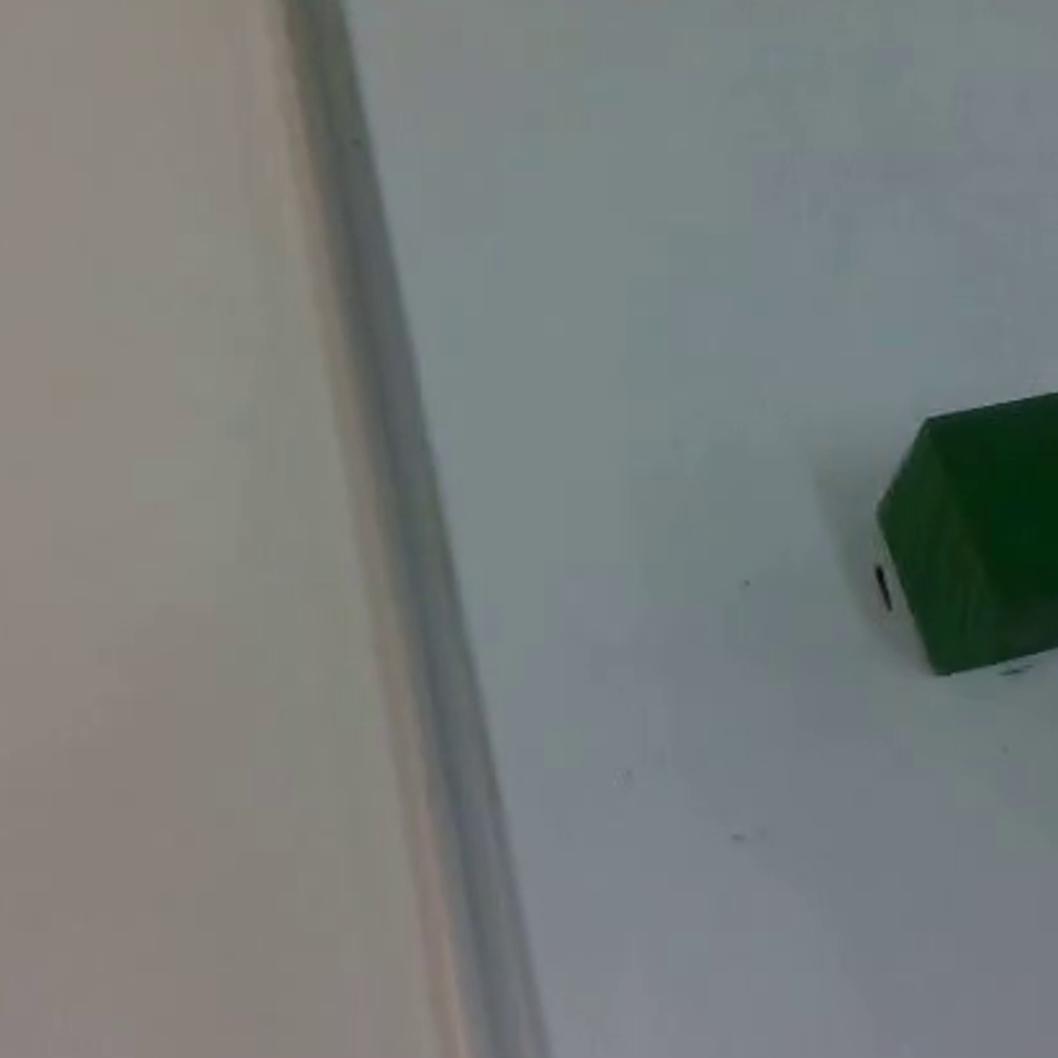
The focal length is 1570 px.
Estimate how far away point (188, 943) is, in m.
0.338
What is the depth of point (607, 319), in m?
0.433
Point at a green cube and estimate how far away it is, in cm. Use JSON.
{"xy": [1023, 532], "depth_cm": 35.6}
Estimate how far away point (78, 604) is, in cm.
37.0
